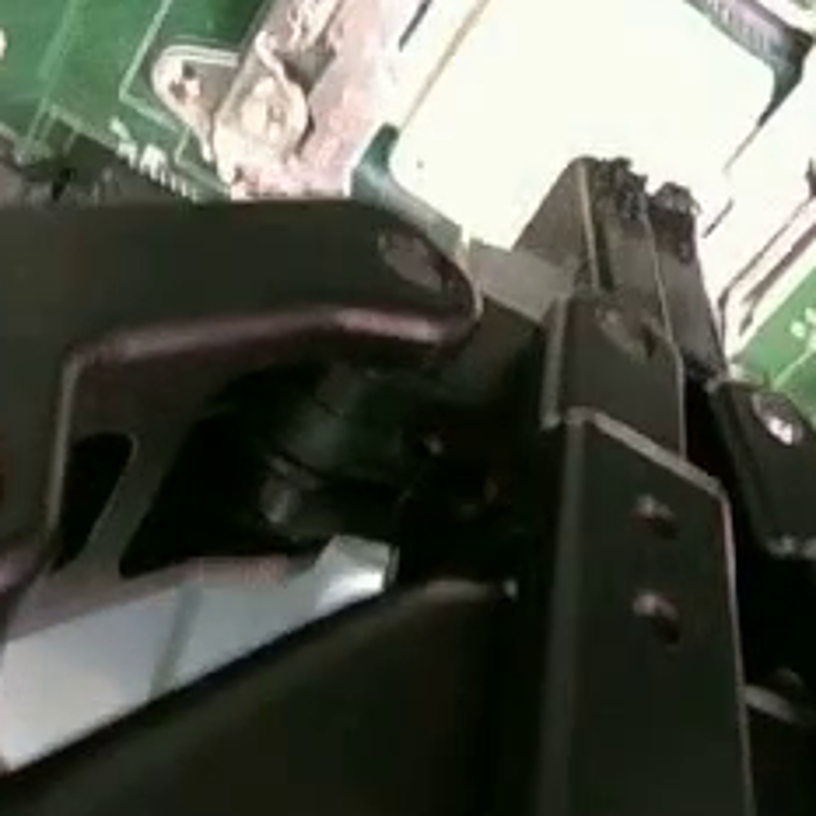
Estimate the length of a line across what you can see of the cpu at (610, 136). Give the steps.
Actual size ≈ 3.9 cm
Edge pixels: (460, 38), (697, 193)
Size in the image = √((697 - 460)² + (193 - 38)²) = 283 px
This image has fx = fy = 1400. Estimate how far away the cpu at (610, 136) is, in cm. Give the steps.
Distance = focal length · actual size / size in the image = 1400 · 3.9 / 283 = 19.3 cm
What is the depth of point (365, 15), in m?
0.184
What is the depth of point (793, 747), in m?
0.097
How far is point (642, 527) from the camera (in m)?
0.098
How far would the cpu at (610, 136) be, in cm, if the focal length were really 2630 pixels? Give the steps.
Distance = focal length · actual size / size in the image = 2630 · 3.9 / 283 = 36.2 cm
